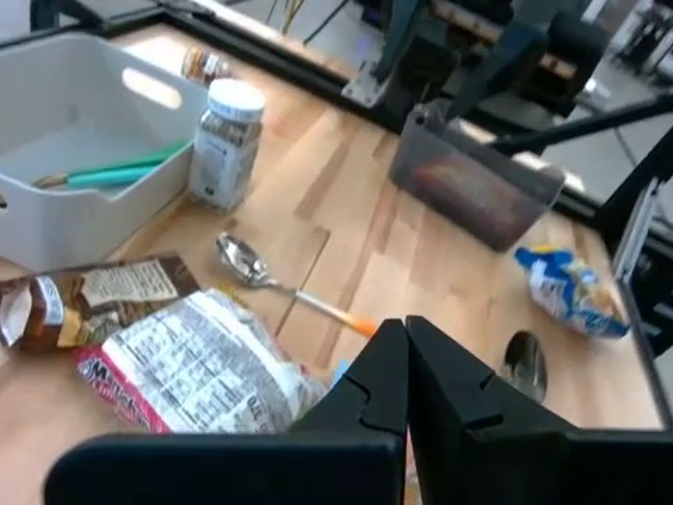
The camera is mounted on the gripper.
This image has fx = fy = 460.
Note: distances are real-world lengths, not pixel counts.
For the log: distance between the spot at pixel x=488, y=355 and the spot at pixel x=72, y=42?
Approximately 45.1 cm.
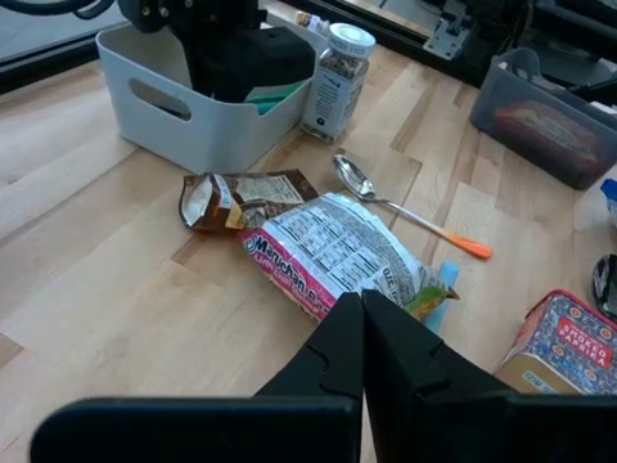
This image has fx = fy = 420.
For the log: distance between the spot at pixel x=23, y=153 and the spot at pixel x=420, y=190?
Approximately 35.3 cm.
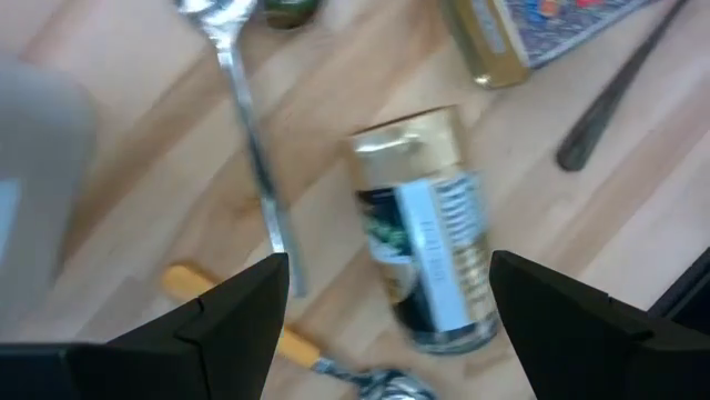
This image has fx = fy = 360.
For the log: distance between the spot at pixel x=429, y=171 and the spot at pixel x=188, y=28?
Approximately 13.6 cm.
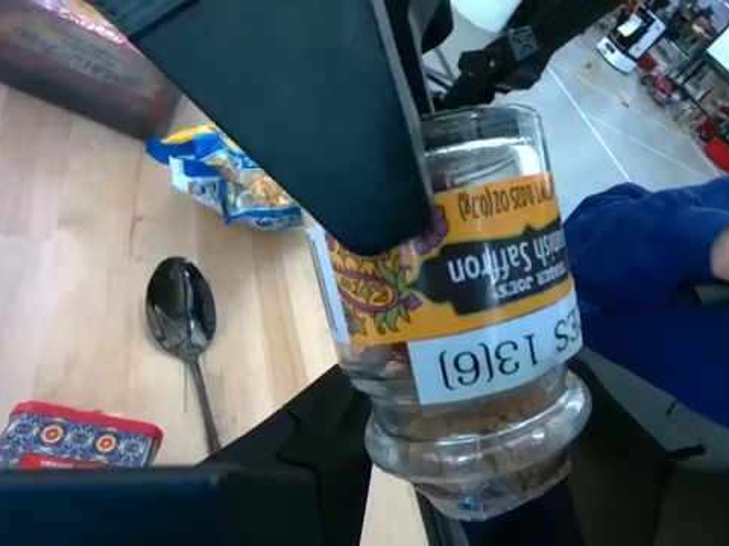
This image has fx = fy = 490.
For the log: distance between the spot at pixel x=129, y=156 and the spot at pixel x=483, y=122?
Approximately 42.3 cm.
